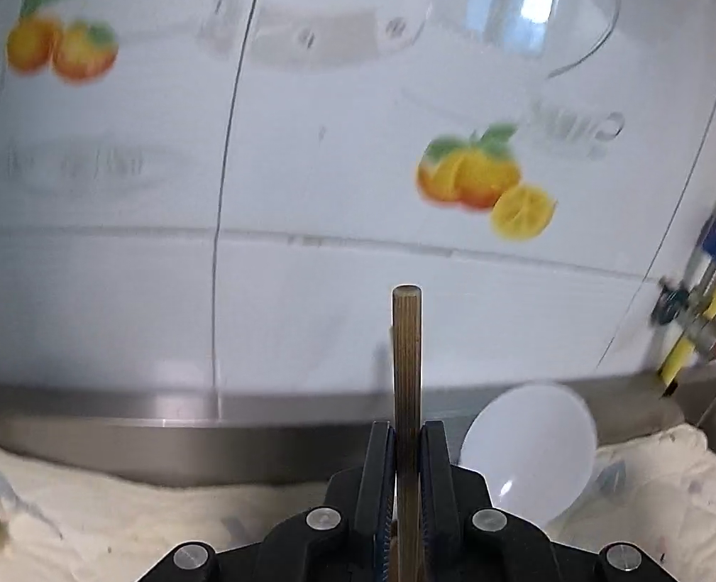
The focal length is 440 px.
Does the point at [497, 350] lie farther from the camera than the point at [552, 463]?
Yes

From the camera's point of view, is the point at [658, 294] or the point at [485, 84] farther away?
point at [658, 294]

Nearer to camera: the point at [629, 222], or the point at [127, 91]?
point at [127, 91]

I want to know how far the point at [552, 463] is from the point at [629, 222]. (Unit: cm) Digits only.
19.1

What's the depth to the point at [165, 459]? (Unit: cm) Digits only.
25.2

what is distance between the point at [127, 91] and the point at [165, 459]
(Unit: cm) Digits only.
21.8

Compute the norm of the vector from the point at [497, 350] to the point at [658, 294]. (Unit: cm) Digits only.
17.8

